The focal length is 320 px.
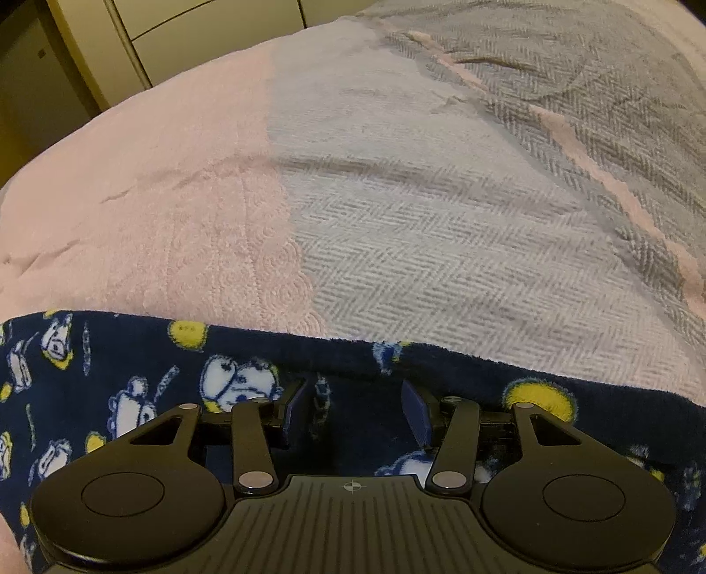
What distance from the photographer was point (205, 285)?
0.204m

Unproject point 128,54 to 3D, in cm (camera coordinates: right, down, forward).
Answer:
(-92.2, -107.0, 90.0)

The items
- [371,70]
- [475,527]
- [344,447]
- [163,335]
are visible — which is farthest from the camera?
[371,70]

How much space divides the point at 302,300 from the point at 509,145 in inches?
8.19

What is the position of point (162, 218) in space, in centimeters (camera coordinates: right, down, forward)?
(-15.8, -7.4, 25.6)

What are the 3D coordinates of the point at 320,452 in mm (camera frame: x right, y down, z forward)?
(-9, 63, 130)

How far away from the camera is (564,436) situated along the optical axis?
0.065m

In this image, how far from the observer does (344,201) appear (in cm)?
22.1

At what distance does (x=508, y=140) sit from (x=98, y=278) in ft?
1.215

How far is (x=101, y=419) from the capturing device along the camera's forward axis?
16.4 cm

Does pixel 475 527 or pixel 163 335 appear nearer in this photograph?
pixel 475 527

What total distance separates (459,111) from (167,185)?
0.290 m

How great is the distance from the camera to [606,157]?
0.202m

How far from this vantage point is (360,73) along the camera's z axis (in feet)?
1.110

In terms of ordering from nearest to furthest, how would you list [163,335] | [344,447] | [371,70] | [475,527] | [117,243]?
[475,527] → [344,447] → [163,335] → [117,243] → [371,70]

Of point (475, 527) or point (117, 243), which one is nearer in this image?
point (475, 527)

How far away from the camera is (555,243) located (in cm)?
17.5

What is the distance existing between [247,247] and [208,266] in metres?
0.030

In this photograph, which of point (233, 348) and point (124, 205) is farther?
point (124, 205)

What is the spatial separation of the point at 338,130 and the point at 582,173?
0.700ft

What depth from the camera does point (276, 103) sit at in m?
0.331

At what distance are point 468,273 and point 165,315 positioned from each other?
7.41 inches

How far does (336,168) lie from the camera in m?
0.243
